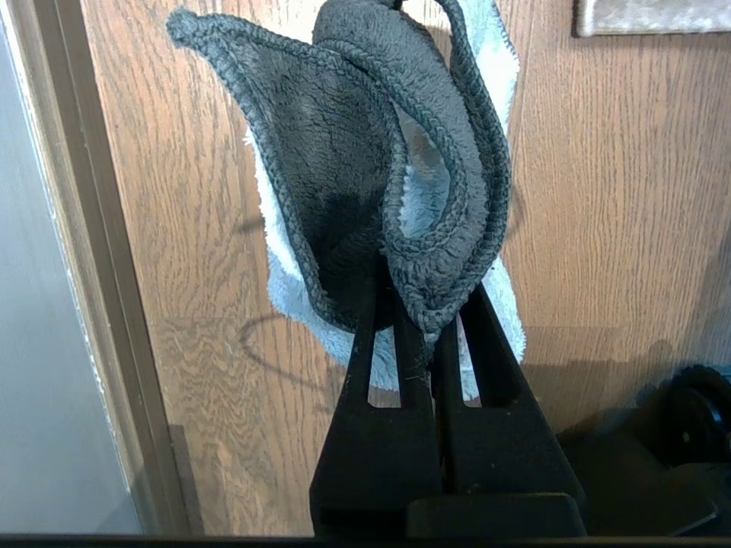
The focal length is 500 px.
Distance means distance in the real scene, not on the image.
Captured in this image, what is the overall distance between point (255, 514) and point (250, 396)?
19.8cm

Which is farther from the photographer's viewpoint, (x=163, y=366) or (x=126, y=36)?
(x=163, y=366)

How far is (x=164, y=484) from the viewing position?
603 mm

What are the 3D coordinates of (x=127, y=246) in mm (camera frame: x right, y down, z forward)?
(-238, -27, 502)

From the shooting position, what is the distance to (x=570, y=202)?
0.467 m

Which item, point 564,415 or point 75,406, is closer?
point 75,406

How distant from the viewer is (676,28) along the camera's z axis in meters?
0.399

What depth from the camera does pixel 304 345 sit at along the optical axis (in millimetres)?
543

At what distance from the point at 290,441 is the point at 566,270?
14.70 inches

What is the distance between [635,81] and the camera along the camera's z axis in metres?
0.420

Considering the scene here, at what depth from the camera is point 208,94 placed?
0.441 meters

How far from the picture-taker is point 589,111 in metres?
0.433

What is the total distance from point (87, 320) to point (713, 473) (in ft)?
1.757

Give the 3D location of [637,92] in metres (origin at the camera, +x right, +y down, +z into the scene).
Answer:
(0.236, -0.158, 0.424)

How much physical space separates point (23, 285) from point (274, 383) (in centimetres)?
26.6

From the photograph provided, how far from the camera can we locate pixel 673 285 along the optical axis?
494 mm

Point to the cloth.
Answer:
(376, 174)
